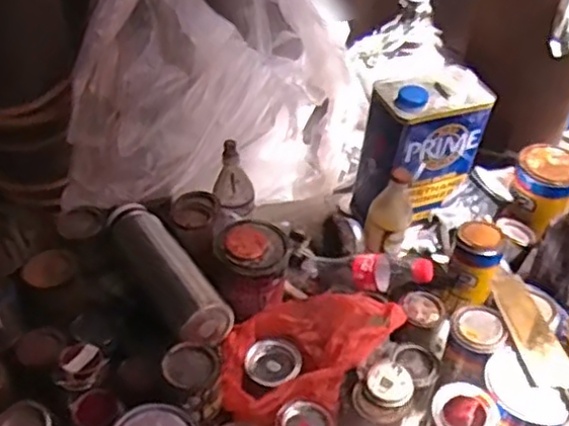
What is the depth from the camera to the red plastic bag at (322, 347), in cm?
88.1
